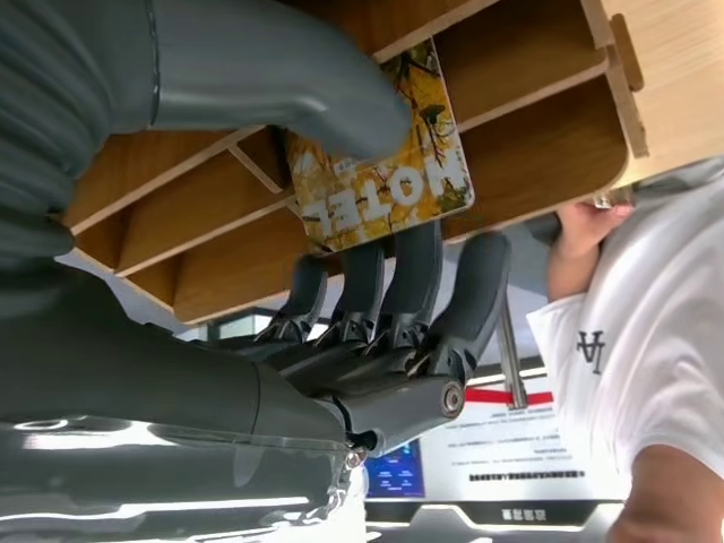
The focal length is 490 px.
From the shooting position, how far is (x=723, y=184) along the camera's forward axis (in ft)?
1.91

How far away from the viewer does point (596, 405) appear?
0.65 m

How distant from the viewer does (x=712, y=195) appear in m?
0.59

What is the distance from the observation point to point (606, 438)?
0.64 metres

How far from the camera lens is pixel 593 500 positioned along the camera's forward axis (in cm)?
545.8

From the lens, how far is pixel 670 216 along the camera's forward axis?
60.7cm

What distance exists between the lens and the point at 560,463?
5662mm

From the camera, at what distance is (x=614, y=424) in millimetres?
629
